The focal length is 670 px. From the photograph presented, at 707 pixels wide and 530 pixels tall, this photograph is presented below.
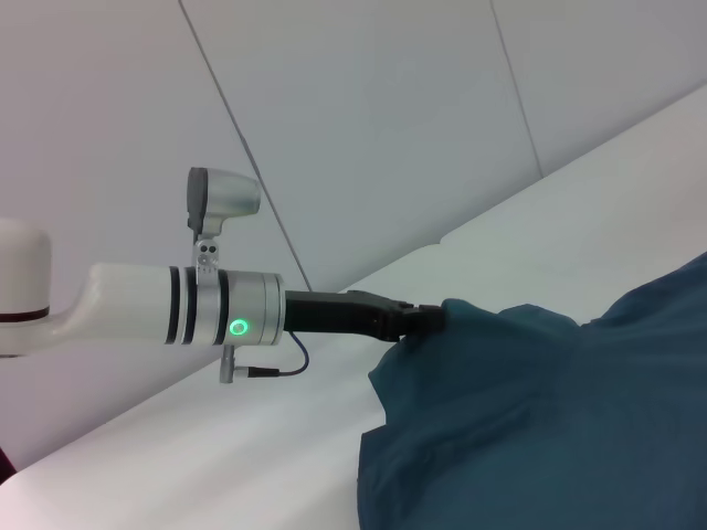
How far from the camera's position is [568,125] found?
1.004 metres

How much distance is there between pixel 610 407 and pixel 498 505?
10.5 cm

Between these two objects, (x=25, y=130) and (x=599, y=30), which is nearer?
(x=25, y=130)

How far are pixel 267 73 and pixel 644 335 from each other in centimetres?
53.5

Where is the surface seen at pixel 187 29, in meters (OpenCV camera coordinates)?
(-0.198, -0.274, 0.775)

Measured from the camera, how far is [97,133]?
2.481 feet

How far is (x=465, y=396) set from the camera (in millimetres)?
528

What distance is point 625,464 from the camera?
0.399 metres

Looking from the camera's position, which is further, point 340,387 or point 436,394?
point 340,387

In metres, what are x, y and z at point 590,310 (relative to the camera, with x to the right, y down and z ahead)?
(0.203, 0.038, 0.592)

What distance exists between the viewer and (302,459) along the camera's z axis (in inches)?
22.12

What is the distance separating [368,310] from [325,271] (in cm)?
35.2

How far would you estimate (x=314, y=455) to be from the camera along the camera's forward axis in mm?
562

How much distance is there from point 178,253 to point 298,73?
0.878 ft

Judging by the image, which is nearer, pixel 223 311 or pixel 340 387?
pixel 223 311

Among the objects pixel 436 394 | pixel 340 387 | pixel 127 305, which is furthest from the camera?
pixel 340 387

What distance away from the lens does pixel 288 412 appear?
64.5 cm

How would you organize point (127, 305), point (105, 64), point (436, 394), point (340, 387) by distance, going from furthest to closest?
1. point (105, 64)
2. point (340, 387)
3. point (436, 394)
4. point (127, 305)

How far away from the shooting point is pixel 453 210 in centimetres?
95.7

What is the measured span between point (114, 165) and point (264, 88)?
199mm

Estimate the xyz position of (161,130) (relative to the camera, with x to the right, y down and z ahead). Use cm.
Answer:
(-23.0, -16.0, 78.3)

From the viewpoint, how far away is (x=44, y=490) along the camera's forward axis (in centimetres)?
69.7

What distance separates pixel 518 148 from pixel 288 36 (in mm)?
370
